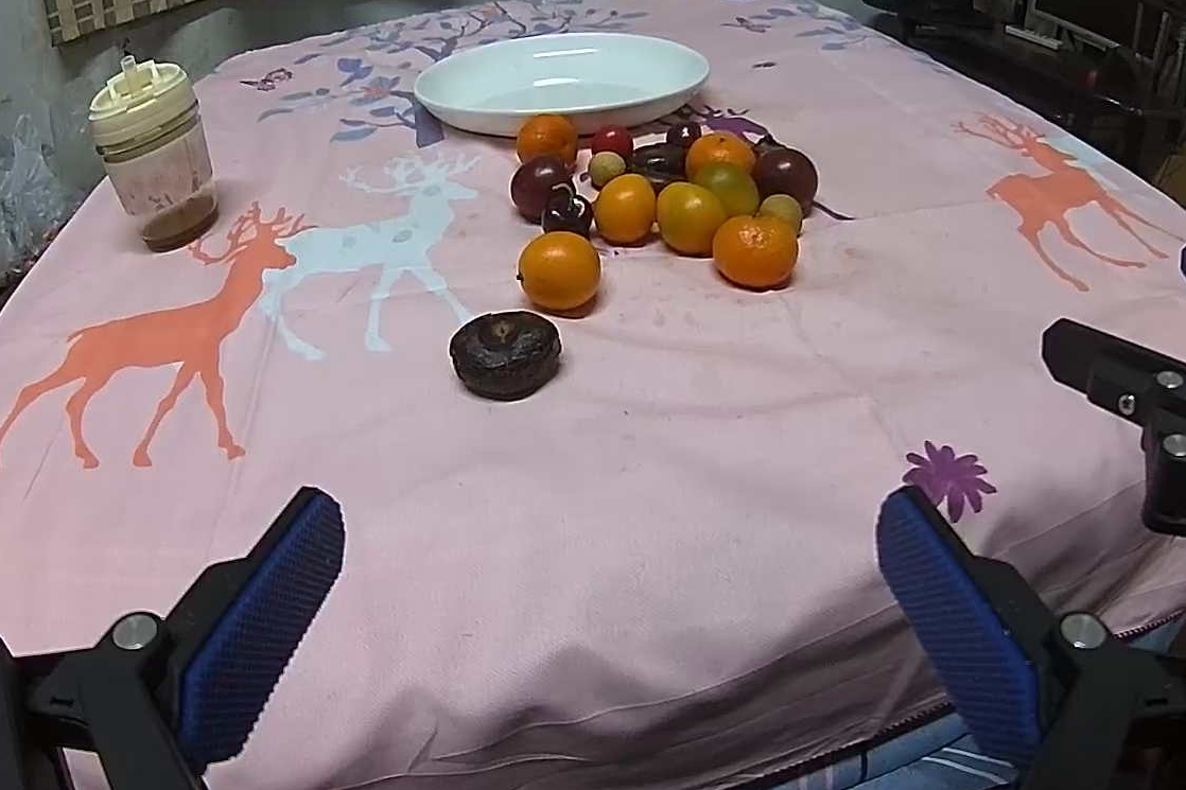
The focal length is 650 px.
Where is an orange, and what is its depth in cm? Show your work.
Pixel: (756, 253)
Endpoints: (713, 252), (798, 252)
Apparent size = 798 − 713 = 85 px
Actual size ≈ 4.3 cm
Depth = focal length × actual size ÷ apparent size = 650 × 4.3 ÷ 85 = 32.9 cm
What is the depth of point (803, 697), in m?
0.186
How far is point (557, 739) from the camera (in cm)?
16.6
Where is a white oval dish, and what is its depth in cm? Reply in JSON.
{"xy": [592, 76], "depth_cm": 60.0}
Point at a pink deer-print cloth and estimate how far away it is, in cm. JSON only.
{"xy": [609, 598], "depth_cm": 18.4}
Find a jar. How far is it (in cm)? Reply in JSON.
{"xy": [143, 120], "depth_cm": 33.2}
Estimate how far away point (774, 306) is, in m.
0.309
